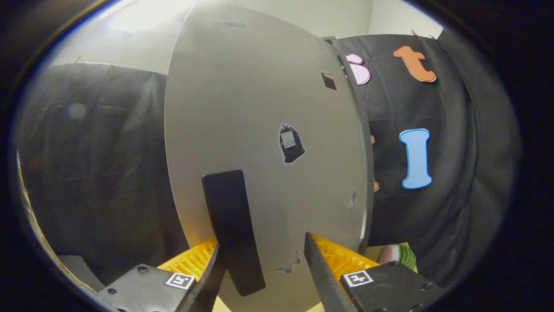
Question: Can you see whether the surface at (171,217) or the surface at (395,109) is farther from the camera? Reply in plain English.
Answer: It's the surface at (171,217).

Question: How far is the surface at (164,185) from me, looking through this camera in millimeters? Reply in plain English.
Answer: Roughly 810 mm from the viewpoint.

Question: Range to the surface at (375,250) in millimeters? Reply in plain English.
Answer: It's roughly 593 mm from the lens.

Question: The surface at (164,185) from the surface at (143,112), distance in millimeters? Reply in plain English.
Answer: They're about 511 mm apart.

